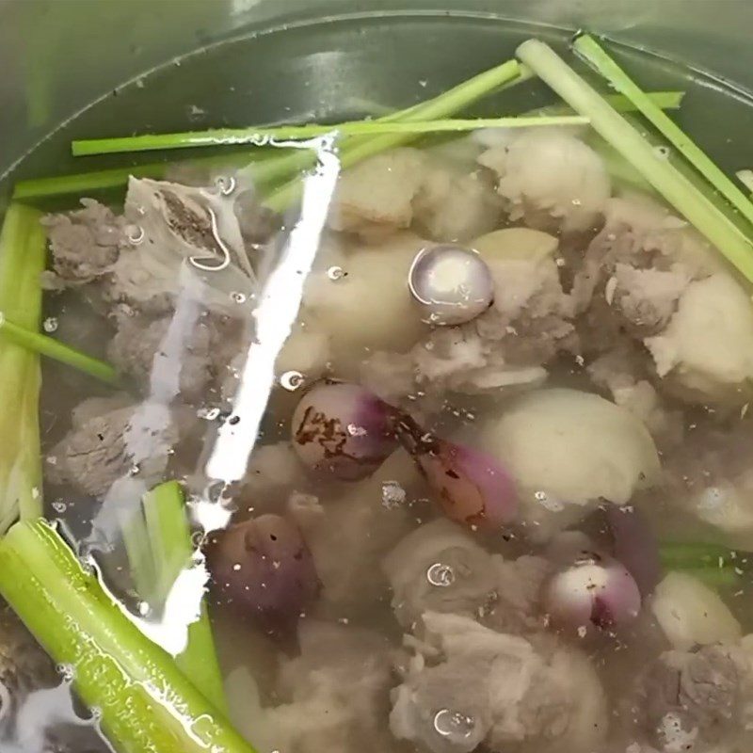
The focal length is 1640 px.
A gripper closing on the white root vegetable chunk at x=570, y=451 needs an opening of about 3.9 cm.
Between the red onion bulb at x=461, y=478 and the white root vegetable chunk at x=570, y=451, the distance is 3.6 cm.
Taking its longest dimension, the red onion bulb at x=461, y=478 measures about 4.6 cm.
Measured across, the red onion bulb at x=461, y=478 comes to 2.1 cm.
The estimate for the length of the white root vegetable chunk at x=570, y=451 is 5.7 cm.
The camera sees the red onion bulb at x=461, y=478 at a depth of 50.9 cm.
